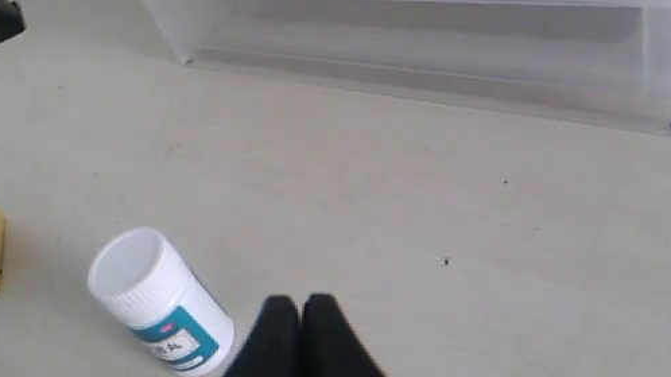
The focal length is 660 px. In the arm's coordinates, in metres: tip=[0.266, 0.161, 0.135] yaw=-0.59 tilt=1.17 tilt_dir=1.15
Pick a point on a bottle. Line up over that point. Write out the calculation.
Bottle: at (161, 302)
Spot straight below the gripper: below the image
Gap right in the image: about -0.091 m
Gap up in the image: about 0.084 m
Image right, in the arm's axes = (cos(yaw), sin(yaw)) = (cos(-0.59), sin(-0.59)) = (0.831, -0.556)
Image up, in the arm's axes = (-sin(yaw), cos(yaw)) = (0.556, 0.831)
Move = gap right * image right + gap up * image up = -0.091 * (0.831, -0.556) + 0.084 * (0.556, 0.831) = (-0.029, 0.120) m
New position = tip + move = (0.266, 0.161) + (-0.029, 0.120) = (0.237, 0.281) m
Length of the move = sqrt((-0.029)^2 + 0.120^2) = 0.123 m
Lined up before the move (within 0.02 m)? 0.123 >= 0.02, so no
